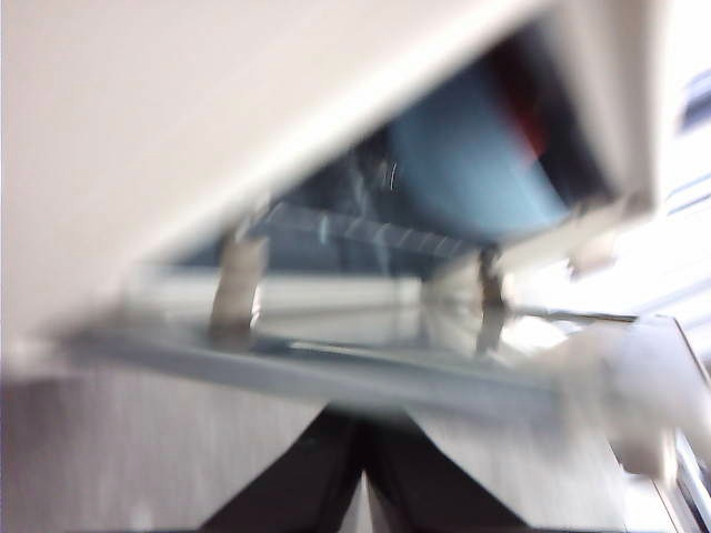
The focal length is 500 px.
Q: As seen in the photo, which lies farther from the camera: the point at <47, 191> or the point at <626, 39>?
A: point at <626, 39>
Q: Tell me the distance from the viewpoint to the point at <188, 106>. In inches, please. Leave out the unit.
A: 3.1
Q: Straight-line distance, the point at <371, 406> to the point at <47, 191>, in inches? Leave out the unit.
A: 2.7
Q: Can you estimate how far the point at <581, 41> is from the point at <592, 112>, in inches? Leave out the unit.
A: 1.7
Q: Where along the depth axis is the point at <592, 112>, counting from the camera, in inches? Leave out the unit.
A: 6.1
Q: the depth at the point at <111, 168>, in inches? Leave out the unit.
A: 3.3
Q: What's the spatial distance between the point at <188, 106> and the point at <626, 39>, in inches? Leave out the unit.
A: 3.8
